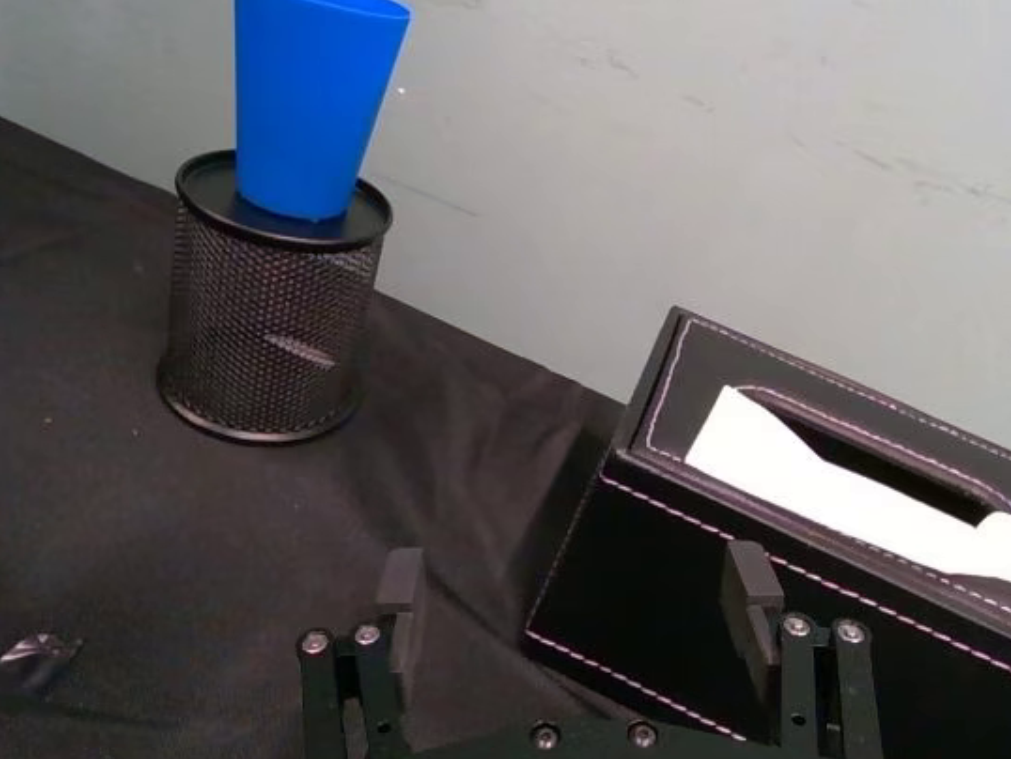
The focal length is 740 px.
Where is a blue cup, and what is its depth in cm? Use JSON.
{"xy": [318, 36], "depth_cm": 24.4}
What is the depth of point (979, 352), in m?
0.65
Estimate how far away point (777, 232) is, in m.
0.66
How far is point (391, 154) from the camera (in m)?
0.75
